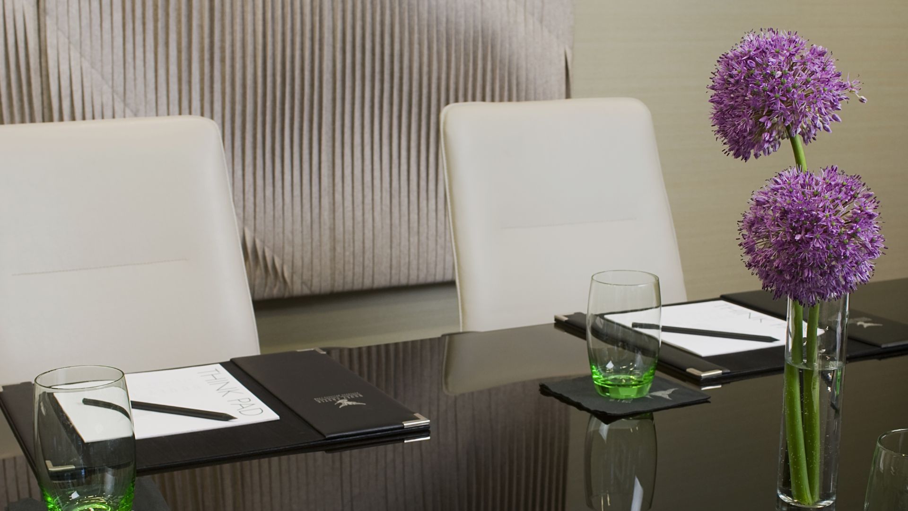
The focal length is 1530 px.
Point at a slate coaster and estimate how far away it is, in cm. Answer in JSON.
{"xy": [621, 406], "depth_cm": 143.4}
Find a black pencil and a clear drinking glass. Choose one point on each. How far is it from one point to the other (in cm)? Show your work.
Black pencil: at (161, 408), depth ≈ 141.9 cm
Clear drinking glass: at (624, 332), depth ≈ 143.4 cm
Offset in the image plane ≈ 43.7 cm
Depth offset = 143.4 - 141.9 = 1.5 cm
Distance = √(offset in the image plane² + depth offset²) = √(43.7² + 1.5²) = 43.7 cm
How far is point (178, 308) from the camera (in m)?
1.808
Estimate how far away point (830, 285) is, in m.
1.095
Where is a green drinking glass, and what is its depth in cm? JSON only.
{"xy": [83, 438], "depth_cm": 114.5}
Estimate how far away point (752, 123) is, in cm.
113.2
